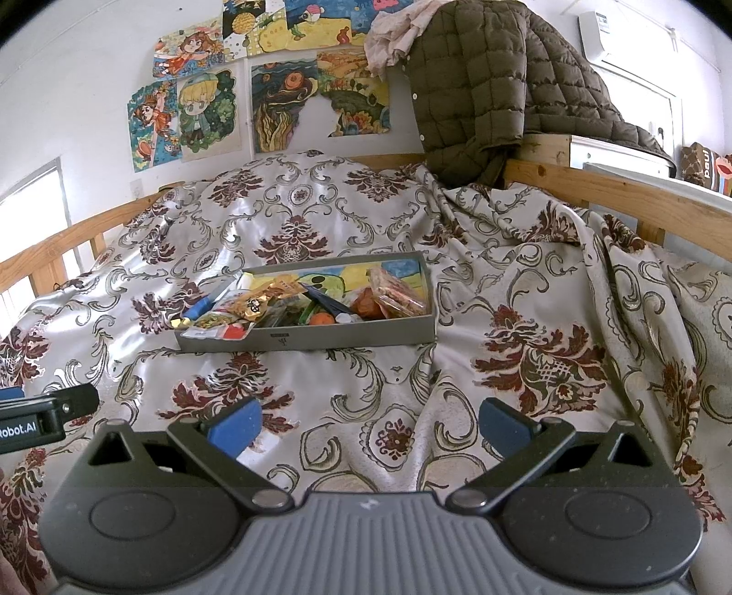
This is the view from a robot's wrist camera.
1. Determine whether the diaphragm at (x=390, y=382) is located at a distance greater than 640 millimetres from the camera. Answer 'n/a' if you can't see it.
n/a
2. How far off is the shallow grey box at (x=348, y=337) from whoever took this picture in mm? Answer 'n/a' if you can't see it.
Somewhere near 385 millimetres.
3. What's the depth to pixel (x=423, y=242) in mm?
Roughly 698 millimetres from the viewpoint.
